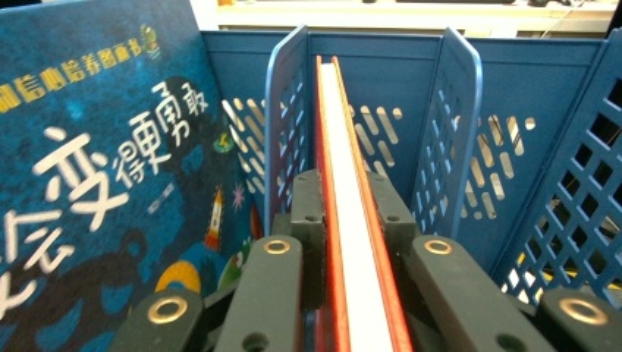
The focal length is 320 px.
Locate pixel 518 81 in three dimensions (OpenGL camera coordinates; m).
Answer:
(0.123, 0.056, -0.186)

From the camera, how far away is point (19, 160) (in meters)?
0.099

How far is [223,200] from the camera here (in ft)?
0.743

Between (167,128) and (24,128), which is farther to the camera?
(167,128)

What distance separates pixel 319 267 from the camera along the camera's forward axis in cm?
8.0

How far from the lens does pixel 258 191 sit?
0.907 feet

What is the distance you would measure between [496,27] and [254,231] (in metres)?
1.221

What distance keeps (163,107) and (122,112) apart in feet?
0.095

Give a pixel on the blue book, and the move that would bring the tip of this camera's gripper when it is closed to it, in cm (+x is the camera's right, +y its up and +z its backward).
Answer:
(103, 169), offset (-9.3, 0.9, -1.7)

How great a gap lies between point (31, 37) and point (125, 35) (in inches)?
1.72

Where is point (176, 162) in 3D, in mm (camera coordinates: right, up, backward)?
(-74, 8, -176)

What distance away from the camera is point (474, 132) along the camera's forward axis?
0.396 feet

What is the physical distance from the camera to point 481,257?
26.8 cm

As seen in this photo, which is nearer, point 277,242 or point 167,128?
point 277,242

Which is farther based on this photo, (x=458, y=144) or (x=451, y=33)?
(x=451, y=33)

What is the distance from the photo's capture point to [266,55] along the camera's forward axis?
0.686 feet

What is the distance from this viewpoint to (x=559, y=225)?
19.3 centimetres

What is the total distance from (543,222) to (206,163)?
24.4 cm
